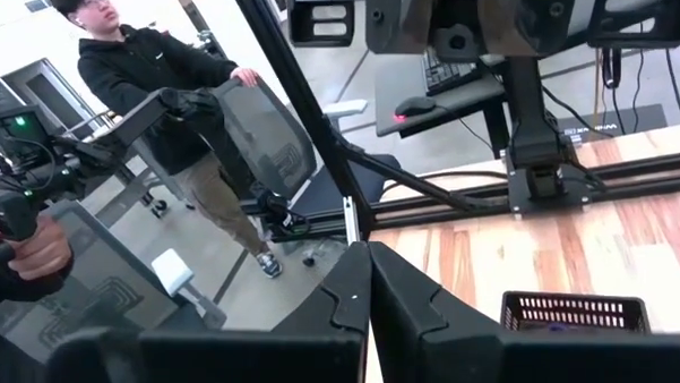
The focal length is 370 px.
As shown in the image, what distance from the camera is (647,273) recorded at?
51.2 centimetres

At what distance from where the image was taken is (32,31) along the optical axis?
11.584ft

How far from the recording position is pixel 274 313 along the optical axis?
1923mm

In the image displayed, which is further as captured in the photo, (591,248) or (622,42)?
(591,248)

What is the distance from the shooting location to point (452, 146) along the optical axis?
2.06m

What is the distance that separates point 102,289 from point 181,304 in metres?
0.29

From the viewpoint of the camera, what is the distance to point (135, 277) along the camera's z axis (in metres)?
1.34

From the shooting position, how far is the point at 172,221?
3453 mm

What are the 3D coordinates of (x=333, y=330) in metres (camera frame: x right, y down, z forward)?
(-0.001, 0.022, 0.059)

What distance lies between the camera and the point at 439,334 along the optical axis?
57 millimetres

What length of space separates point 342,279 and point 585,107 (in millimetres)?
2420

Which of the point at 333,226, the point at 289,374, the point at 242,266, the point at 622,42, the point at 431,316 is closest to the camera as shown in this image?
the point at 289,374

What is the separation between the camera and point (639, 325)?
449mm

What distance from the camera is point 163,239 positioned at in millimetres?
3233

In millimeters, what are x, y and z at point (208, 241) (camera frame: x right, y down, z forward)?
(-1026, 393, 2841)

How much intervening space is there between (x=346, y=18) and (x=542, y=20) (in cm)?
9.5

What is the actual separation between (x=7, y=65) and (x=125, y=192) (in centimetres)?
172.4

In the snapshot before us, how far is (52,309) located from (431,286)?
157.7 cm

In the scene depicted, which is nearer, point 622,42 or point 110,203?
point 622,42

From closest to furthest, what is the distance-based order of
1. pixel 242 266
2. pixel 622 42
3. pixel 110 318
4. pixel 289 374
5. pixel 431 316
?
pixel 289 374
pixel 431 316
pixel 622 42
pixel 110 318
pixel 242 266

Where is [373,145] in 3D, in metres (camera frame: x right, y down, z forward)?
(0.225, -0.306, 2.461)

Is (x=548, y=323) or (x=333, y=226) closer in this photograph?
(x=548, y=323)

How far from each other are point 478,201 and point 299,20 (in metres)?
0.61
